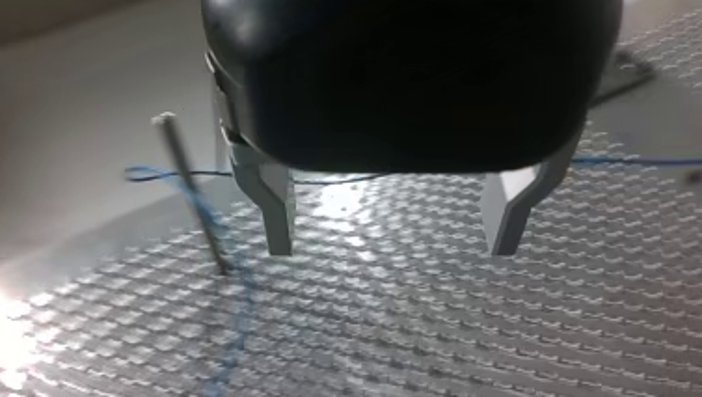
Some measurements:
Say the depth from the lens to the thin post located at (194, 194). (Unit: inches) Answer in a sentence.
Along the camera's viewing axis, the thin post located at (194, 194) is 16.2 in out.
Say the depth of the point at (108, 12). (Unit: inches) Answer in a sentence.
Along the camera's viewing axis, the point at (108, 12) is 97.3 in out.
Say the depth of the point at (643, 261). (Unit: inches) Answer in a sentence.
Along the camera's viewing axis, the point at (643, 261) is 17.6 in out.
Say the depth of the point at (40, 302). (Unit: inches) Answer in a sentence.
Along the camera's viewing axis, the point at (40, 302) is 18.5 in out.
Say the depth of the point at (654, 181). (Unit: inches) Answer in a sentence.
Along the camera's viewing axis, the point at (654, 181) is 19.9 in out.
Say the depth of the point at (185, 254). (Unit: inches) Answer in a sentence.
Along the camera's viewing axis, the point at (185, 254) is 19.4 in out.
